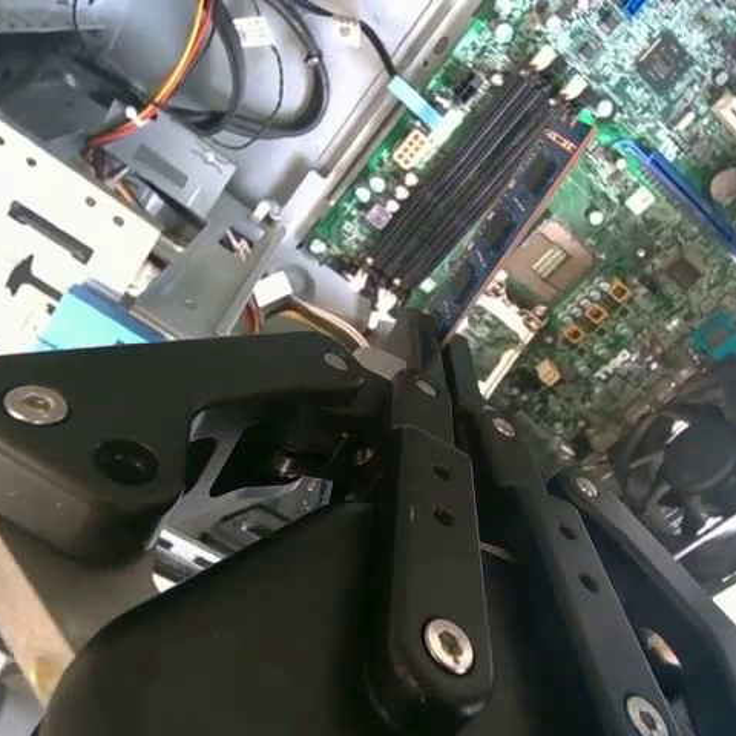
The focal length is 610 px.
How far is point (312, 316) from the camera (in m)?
0.379
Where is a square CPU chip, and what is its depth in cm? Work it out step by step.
Pixel: (663, 65)
Edge pixels: (650, 48), (680, 78)
Span in the image = sqrt((680 - 650)**2 + (78 - 48)**2) = 42 px
Real span ~ 2.2 cm
Distance from the camera = focal length * real span / span in the image = 610 * 2.2 / 42 = 32.0 cm
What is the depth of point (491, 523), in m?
0.098
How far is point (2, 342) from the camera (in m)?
0.227
